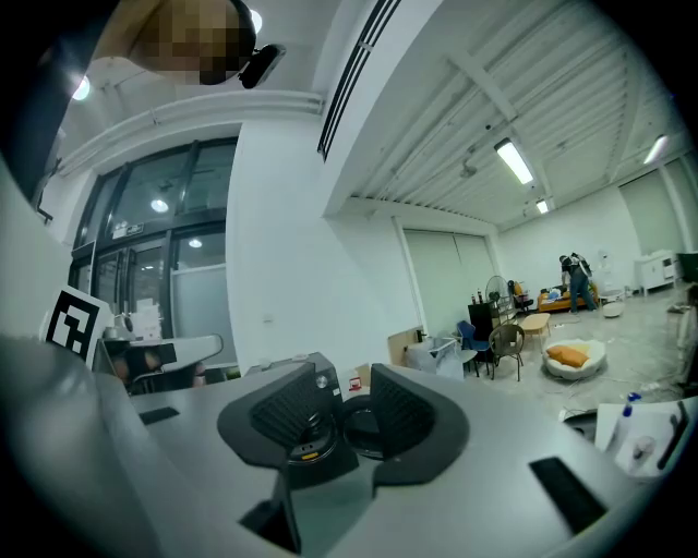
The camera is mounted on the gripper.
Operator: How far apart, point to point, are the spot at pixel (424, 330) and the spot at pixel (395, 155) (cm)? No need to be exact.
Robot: 209 cm
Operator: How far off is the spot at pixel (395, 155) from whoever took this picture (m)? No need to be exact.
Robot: 1.35 m
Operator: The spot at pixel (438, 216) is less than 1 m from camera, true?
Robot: no
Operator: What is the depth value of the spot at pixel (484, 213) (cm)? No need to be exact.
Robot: 284 cm
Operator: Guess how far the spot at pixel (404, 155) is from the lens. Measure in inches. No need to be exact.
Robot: 53 in
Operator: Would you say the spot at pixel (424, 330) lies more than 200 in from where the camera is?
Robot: no
